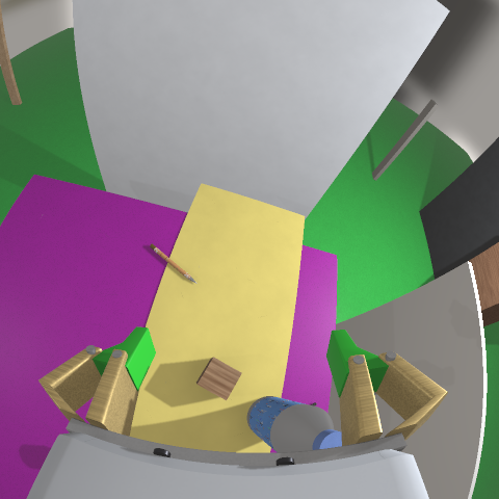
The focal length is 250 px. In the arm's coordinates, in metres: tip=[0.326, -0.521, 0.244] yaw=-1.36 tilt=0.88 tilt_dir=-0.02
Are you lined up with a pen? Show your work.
Pen: at (172, 263)
Where the gripper would land, going straight down: (204, 360)
Error right in the picture ≈ -0.064 m
Error up in the picture ≈ 0.147 m
Picture right, in the arm's axes = (cos(yaw), sin(yaw)) = (cos(-1.36), sin(-1.36)) = (0.209, -0.978)
Picture up, in the arm's axes = (-sin(yaw), cos(yaw)) = (0.978, 0.209)
Move = error right × picture right + error up × picture up = -0.064 × (0.209, -0.978) + 0.147 × (0.978, 0.209) = (0.130, 0.093) m
Target = tip + move = (0.326, -0.521) + (0.130, 0.093) = (0.456, -0.428) m
Length of the move = √(0.130² + 0.093²) = 0.160 m
Lined up (within 0.02 m)? 0.160 ≥ 0.02, so no
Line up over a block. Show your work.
Block: at (218, 378)
Where the gripper would land, going straight down: (204, 360)
Error right in the picture ≈ 0.017 m
Error up in the picture ≈ -0.025 m
Picture right, in the arm's axes = (cos(yaw), sin(yaw)) = (cos(-1.36), sin(-1.36)) = (0.209, -0.978)
Picture up, in the arm's axes = (-sin(yaw), cos(yaw)) = (0.978, 0.209)
Move = error right × picture right + error up × picture up = 0.017 × (0.209, -0.978) + (-0.025) × (0.978, 0.209) = (-0.021, -0.022) m
Target = tip + move = (0.326, -0.521) + (-0.021, -0.022) = (0.305, -0.543) m
Length of the move = √((-0.021)² + (-0.022)²) = 0.030 m
Already lined up (within 0.02 m)? 0.030 ≥ 0.02, so no
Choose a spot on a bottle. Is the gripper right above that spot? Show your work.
Bottle: at (292, 425)
Where the gripper would land, going straight down: (204, 360)
Error right in the picture ≈ 0.078 m
Error up in the picture ≈ -0.071 m
Picture right, in the arm's axes = (cos(yaw), sin(yaw)) = (cos(-1.36), sin(-1.36)) = (0.209, -0.978)
Picture up, in the arm's axes = (-sin(yaw), cos(yaw)) = (0.978, 0.209)
Move = error right × picture right + error up × picture up = 0.078 × (0.209, -0.978) + (-0.071) × (0.978, 0.209) = (-0.053, -0.091) m
Target = tip + move = (0.326, -0.521) + (-0.053, -0.091) = (0.273, -0.612) m
Length of the move = √((-0.053)² + (-0.091)²) = 0.105 m
Lined up (within 0.02 m)? 0.105 ≥ 0.02, so no
